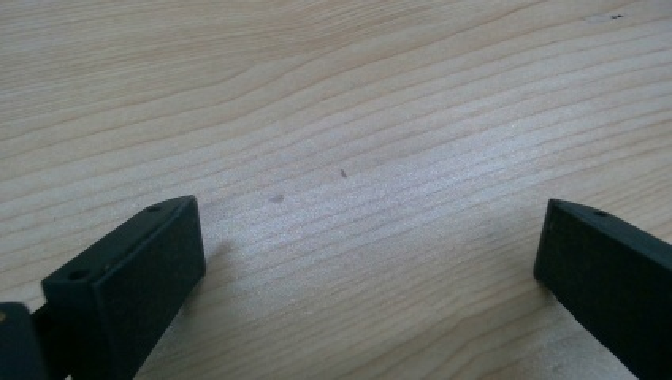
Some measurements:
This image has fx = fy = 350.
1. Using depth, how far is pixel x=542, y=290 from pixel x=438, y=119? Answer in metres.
0.064
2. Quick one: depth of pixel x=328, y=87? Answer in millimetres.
129
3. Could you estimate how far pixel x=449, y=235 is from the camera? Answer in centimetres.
10.6
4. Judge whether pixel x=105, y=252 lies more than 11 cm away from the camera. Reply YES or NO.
NO.
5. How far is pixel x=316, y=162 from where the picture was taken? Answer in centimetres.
11.6
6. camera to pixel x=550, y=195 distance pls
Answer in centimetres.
11.1
